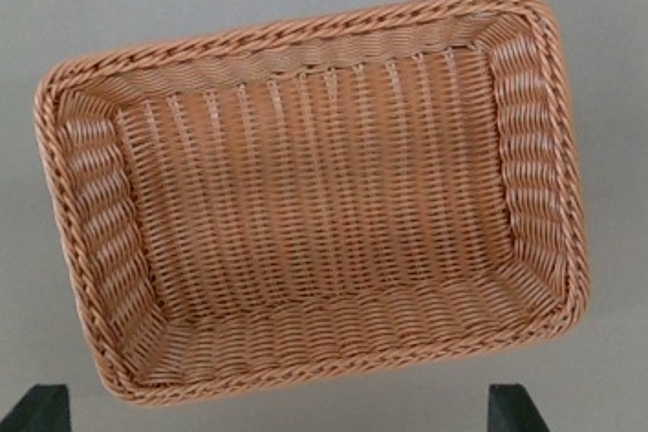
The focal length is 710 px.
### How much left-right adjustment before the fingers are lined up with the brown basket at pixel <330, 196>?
1.3 centimeters right, more or less.

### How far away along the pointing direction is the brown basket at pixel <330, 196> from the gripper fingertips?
The brown basket at pixel <330, 196>: 33.1 centimeters.

